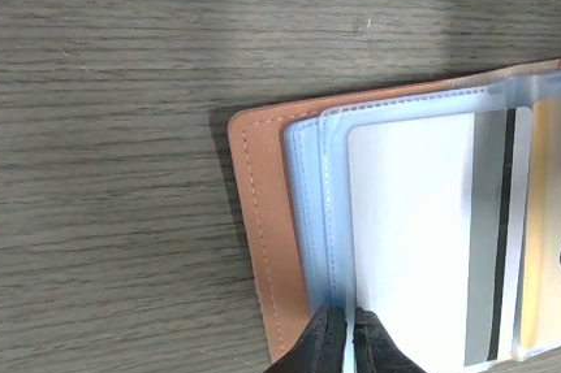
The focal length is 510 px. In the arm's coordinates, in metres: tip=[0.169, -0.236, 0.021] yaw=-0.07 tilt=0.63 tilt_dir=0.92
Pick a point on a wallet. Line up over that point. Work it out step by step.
Wallet: at (323, 164)
Spot straight below the gripper: (334, 307)
Gap right in the picture ≈ -0.005 m
Gap up in the picture ≈ 0.046 m
Picture right, in the arm's axes = (cos(yaw), sin(yaw)) = (cos(-0.07), sin(-0.07)) = (0.998, -0.070)
Picture up, in the arm's axes = (-sin(yaw), cos(yaw)) = (0.070, 0.998)
Move = gap right × picture right + gap up × picture up = -0.005 × (0.998, -0.070) + 0.046 × (0.070, 0.998) = (-0.002, 0.046) m
Goal = tip + move = (0.169, -0.236) + (-0.002, 0.046) = (0.167, -0.190) m
Distance to move = √((-0.002)² + 0.046²) = 0.046 m
Lined up before moving (within 0.02 m)? 0.046 ≥ 0.02, so no
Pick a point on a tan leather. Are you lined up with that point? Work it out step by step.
Tan leather: at (257, 129)
Spot straight below the gripper: (334, 307)
Gap right in the picture ≈ -0.022 m
Gap up in the picture ≈ 0.055 m
Picture right, in the arm's axes = (cos(yaw), sin(yaw)) = (cos(-0.07), sin(-0.07)) = (0.998, -0.070)
Picture up, in the arm's axes = (-sin(yaw), cos(yaw)) = (0.070, 0.998)
Move = gap right × picture right + gap up × picture up = -0.022 × (0.998, -0.070) + 0.055 × (0.070, 0.998) = (-0.018, 0.056) m
Goal = tip + move = (0.169, -0.236) + (-0.018, 0.056) = (0.151, -0.180) m
Distance to move = √((-0.018)² + 0.056²) = 0.059 m
Lined up (within 0.02 m)? 0.059 ≥ 0.02, so no
